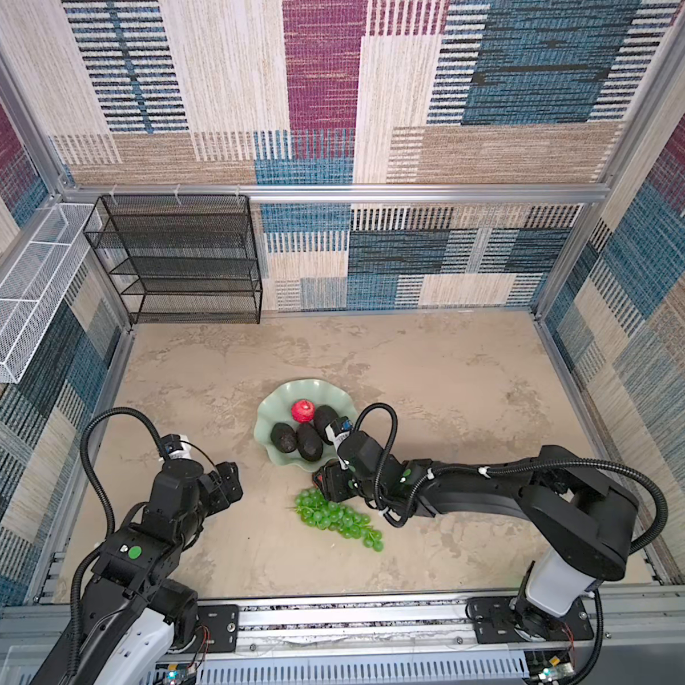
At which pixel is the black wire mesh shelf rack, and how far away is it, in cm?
(171, 258), 112.7 cm
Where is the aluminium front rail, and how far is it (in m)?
(414, 640), 0.739 m
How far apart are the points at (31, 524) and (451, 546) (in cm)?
82.5
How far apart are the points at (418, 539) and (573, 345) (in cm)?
67.8
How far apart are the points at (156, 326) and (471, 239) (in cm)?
88.5
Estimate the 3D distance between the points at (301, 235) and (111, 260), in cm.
49.5
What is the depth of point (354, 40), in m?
0.75
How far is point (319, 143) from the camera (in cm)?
89.7
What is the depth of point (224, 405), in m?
1.04
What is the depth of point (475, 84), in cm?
81.6
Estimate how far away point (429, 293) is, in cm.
123.4
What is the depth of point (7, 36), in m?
0.74
